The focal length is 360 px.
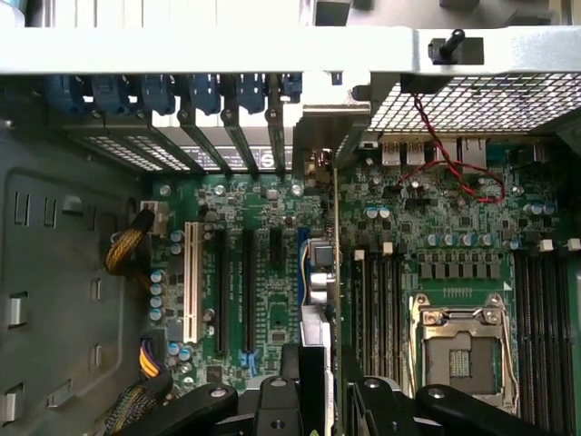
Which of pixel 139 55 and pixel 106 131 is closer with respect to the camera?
pixel 139 55

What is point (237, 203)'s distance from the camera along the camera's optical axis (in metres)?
0.273

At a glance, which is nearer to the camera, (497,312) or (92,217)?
(92,217)

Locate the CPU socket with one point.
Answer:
(459, 351)

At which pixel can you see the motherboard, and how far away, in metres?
[454, 228], 0.271 metres

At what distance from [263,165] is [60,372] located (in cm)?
16.9

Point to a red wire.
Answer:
(454,173)

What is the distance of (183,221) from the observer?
0.891 ft

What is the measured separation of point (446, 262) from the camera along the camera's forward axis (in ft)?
0.884

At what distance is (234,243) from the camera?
0.270 m

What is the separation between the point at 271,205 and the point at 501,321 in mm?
192

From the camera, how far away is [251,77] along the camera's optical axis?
0.495 feet

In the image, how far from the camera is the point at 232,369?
0.263 meters

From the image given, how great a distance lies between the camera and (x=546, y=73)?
12.5cm

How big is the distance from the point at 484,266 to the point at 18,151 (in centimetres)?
29.0

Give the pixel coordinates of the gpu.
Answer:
[337,255]

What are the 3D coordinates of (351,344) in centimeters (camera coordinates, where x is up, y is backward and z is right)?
(-9.0, -26.3, 4.6)

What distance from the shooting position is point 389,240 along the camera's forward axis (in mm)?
269

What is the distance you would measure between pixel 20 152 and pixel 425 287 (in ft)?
0.848

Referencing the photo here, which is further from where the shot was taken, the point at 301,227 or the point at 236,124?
the point at 301,227

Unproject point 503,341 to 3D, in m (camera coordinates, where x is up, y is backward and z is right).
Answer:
(-0.089, -0.263, 0.159)
